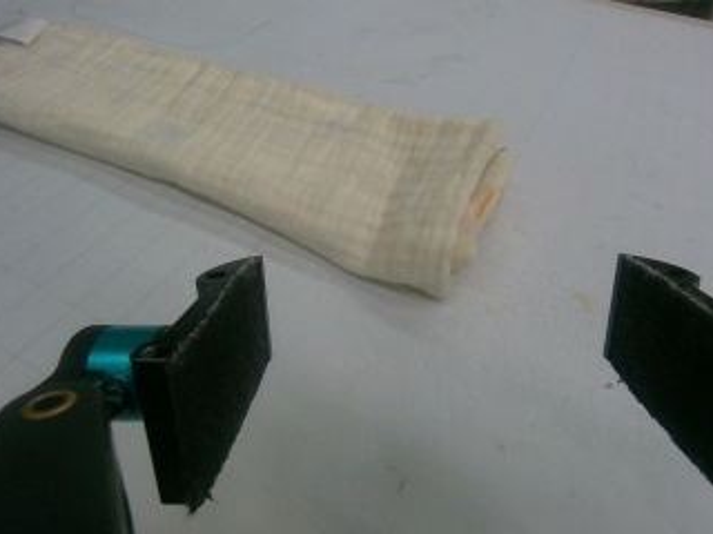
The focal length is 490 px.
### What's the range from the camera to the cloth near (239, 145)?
The cloth near (239, 145) sits about 21.8 centimeters away.

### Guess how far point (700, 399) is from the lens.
That's 7.2 centimeters.

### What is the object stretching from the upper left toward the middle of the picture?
It is a folded cream-colored cloth.

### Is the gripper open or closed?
The gripper is open, with its two jaws spread apart.

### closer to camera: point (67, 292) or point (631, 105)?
Looks like point (67, 292).

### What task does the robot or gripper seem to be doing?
It seems to be handling or folding a piece of cloth on a table.

